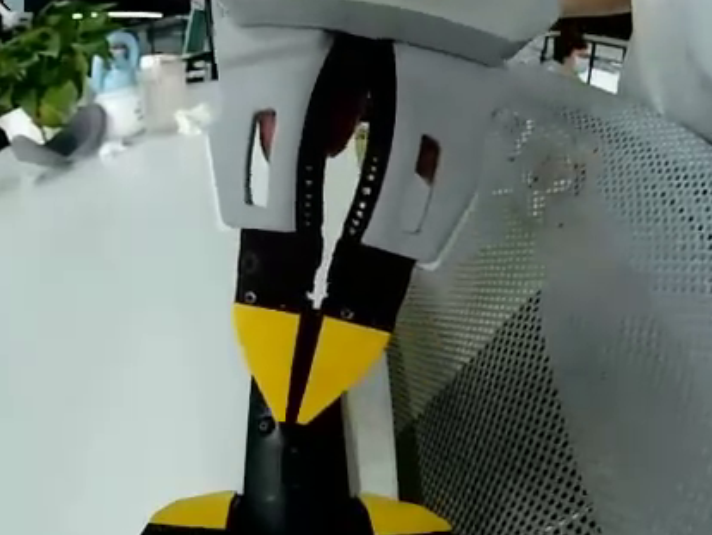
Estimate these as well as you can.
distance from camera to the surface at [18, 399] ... 4.8 inches.
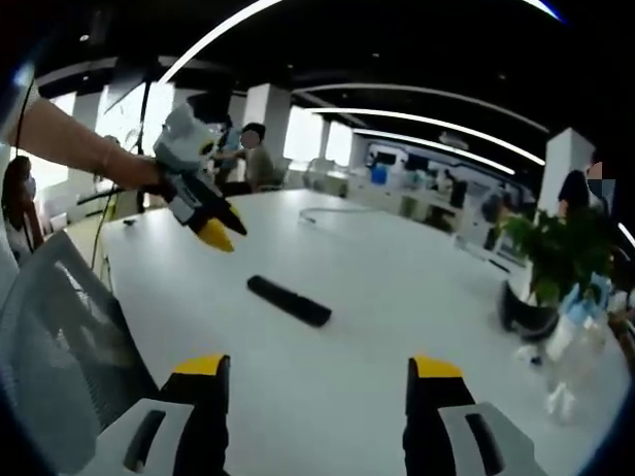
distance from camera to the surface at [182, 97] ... 100.4 inches.
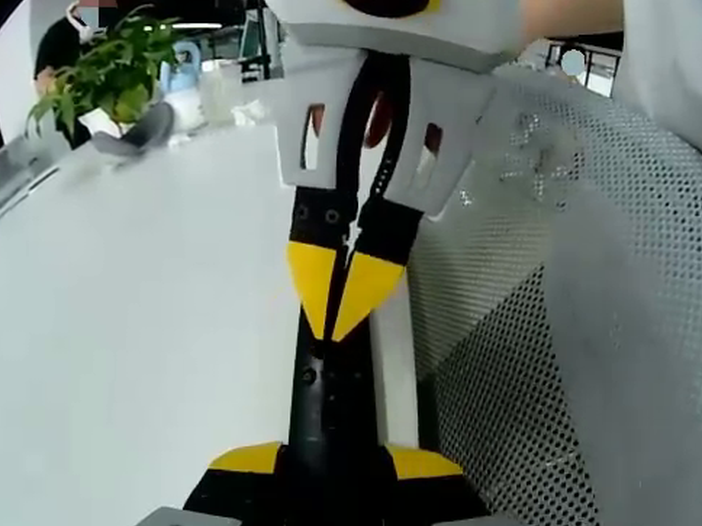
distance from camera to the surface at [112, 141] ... 14.3 inches.
